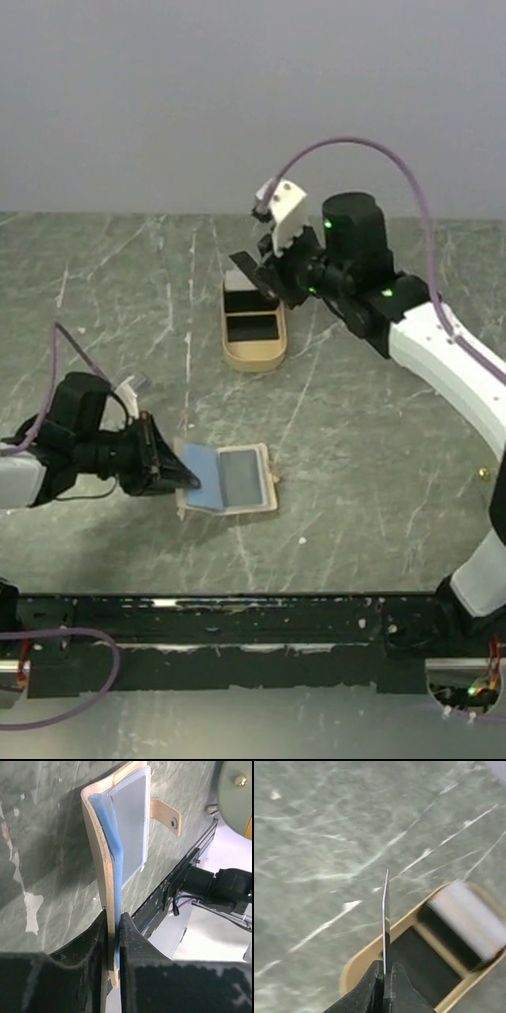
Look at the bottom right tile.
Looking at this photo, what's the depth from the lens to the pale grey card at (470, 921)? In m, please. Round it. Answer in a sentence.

The pale grey card at (470, 921) lies at roughly 0.34 m from the camera.

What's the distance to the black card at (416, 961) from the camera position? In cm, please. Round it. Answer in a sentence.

The distance between the lens and the black card at (416, 961) is 38 cm.

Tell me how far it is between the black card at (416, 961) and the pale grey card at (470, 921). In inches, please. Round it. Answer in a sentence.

As the crow flies, the black card at (416, 961) to the pale grey card at (470, 921) is 3 in.

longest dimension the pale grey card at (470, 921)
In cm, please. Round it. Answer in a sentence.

The true length of the pale grey card at (470, 921), not its pixel size, is 8 cm.

